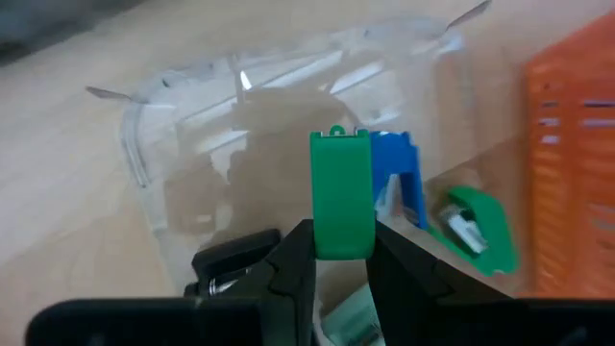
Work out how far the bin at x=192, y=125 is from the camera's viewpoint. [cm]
Approximately 12.5 centimeters.

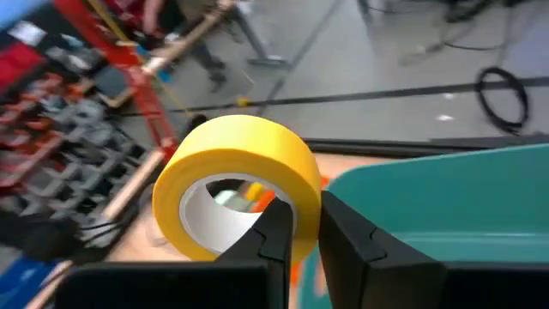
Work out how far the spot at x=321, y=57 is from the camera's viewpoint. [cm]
Approximately 262.4 centimeters.

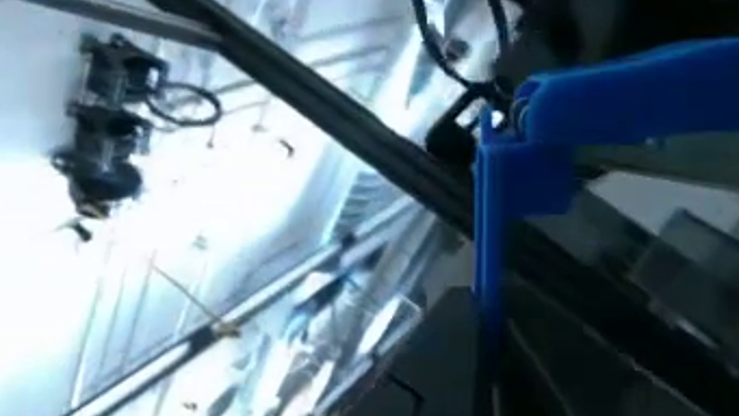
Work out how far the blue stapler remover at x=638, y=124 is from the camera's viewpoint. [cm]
Approximately 9.0 centimeters.

